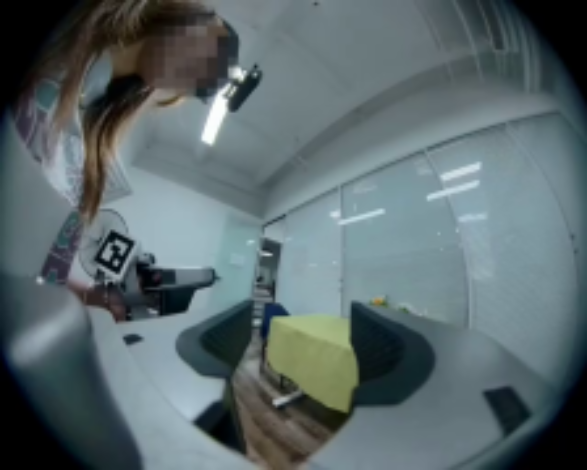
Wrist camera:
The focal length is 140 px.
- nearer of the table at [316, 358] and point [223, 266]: table at [316, 358]
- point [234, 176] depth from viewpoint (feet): 9.6
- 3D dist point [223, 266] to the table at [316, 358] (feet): 7.7
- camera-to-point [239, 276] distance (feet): 8.4
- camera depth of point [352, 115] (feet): 5.7
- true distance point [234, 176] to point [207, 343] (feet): 11.6
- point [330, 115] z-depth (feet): 5.7
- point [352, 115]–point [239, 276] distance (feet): 11.6
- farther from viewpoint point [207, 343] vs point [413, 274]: point [413, 274]
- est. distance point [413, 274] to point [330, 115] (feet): 7.8
